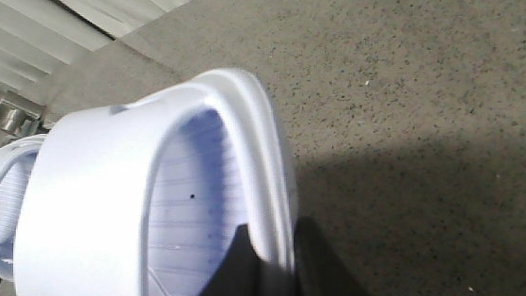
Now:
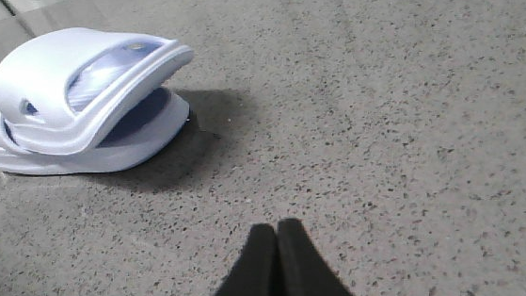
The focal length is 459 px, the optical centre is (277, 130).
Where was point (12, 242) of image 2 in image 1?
out of view
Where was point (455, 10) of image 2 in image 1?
out of view
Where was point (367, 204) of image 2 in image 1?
out of view
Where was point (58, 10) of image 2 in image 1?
[148, 40]
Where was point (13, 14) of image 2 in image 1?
[113, 39]
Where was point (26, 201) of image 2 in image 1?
out of view
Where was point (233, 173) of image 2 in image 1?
out of view
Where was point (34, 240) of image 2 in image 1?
out of view
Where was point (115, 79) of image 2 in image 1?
hidden
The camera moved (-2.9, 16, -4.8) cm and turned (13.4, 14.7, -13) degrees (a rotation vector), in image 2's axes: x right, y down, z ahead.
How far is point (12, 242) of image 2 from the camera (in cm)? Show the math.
In image 1: out of view, so can't triangulate
Depth ≈ 32.1 cm
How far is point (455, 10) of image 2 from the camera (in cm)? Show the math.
In image 1: out of view, so can't triangulate
Depth ≈ 31.1 cm
